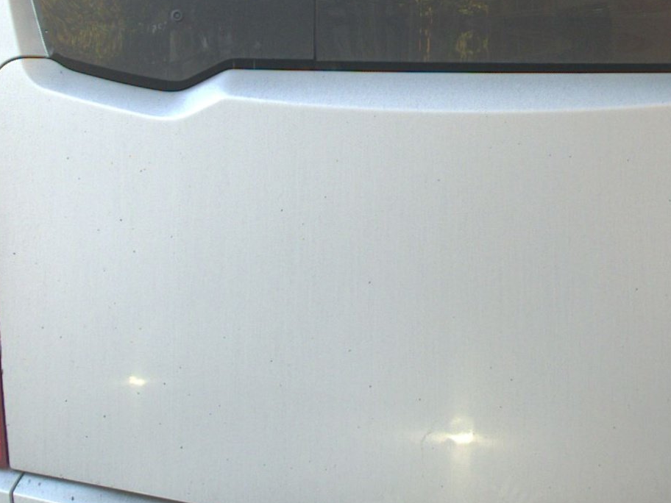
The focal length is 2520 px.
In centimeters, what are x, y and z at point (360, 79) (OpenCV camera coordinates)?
(6, -39, 570)

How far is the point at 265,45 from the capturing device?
18.7 feet

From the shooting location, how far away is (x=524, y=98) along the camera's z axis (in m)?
5.69

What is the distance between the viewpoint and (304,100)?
5701mm

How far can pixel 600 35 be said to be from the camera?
5.66 metres

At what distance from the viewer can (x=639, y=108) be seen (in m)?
5.69

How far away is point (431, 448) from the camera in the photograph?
5697 mm

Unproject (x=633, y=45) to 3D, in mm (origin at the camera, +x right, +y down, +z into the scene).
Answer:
(672, -462, 5684)

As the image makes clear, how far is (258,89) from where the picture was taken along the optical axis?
6.15 meters

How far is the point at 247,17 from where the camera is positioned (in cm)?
568

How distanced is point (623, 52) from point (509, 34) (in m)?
0.26

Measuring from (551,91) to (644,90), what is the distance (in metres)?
0.21

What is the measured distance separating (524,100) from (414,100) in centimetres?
25

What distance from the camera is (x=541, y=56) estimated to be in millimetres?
5711

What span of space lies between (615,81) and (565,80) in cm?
11

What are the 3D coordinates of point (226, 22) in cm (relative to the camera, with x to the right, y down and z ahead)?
(-24, -51, 565)

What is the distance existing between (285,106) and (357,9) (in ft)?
0.89
